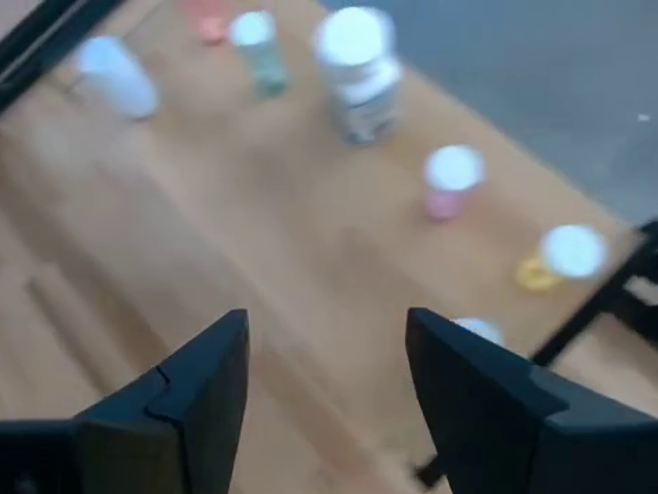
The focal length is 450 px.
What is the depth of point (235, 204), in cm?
33.1
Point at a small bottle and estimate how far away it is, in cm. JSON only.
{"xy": [250, 32], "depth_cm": 29.2}
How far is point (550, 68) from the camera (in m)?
1.34
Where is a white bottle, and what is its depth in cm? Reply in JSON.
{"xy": [358, 62], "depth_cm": 24.7}
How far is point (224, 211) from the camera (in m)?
0.33
